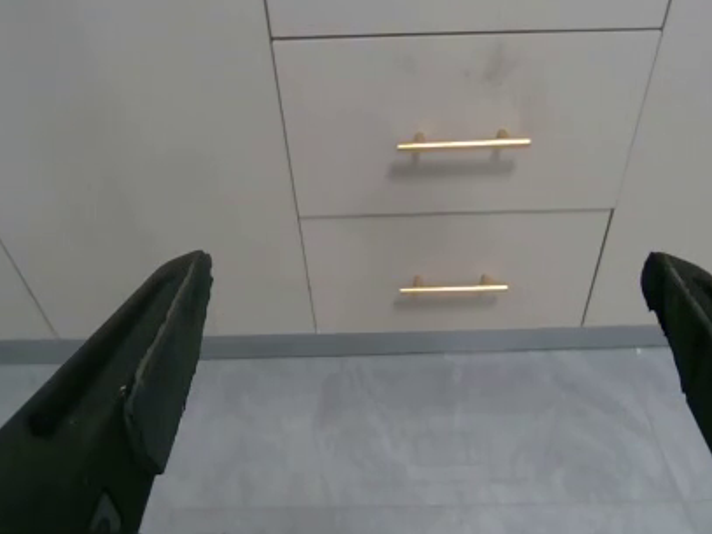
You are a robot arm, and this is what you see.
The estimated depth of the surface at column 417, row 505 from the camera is 30.6 in.
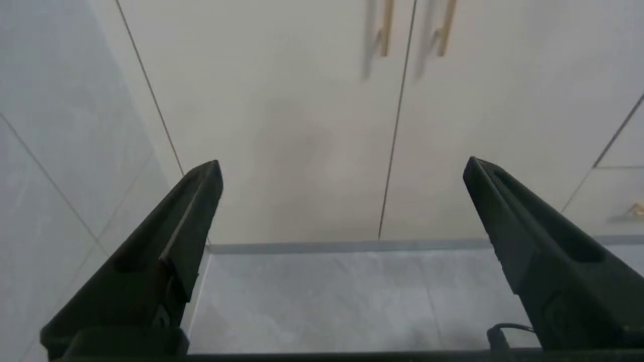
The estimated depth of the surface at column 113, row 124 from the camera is 19.4 in.
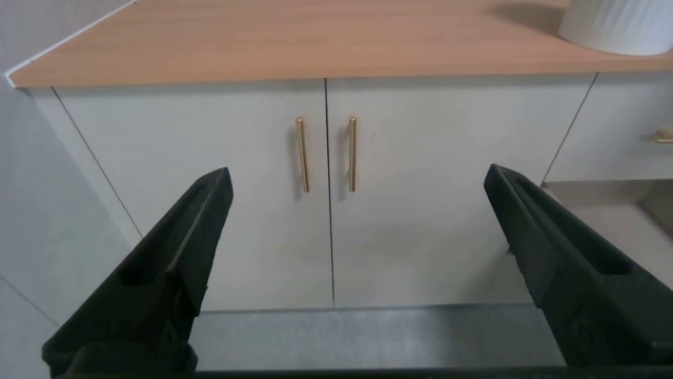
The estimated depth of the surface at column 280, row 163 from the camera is 23.7 in.
